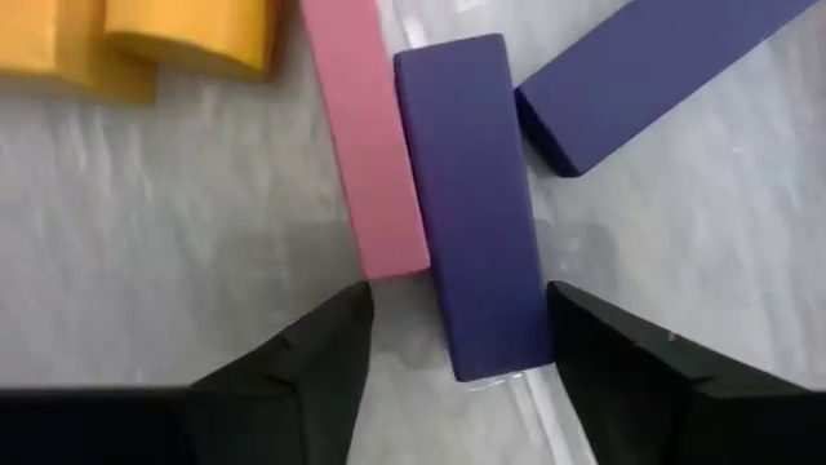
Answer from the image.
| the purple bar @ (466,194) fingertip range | 3.3cm |
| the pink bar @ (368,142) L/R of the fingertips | left |
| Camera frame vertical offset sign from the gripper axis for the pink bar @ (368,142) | up |
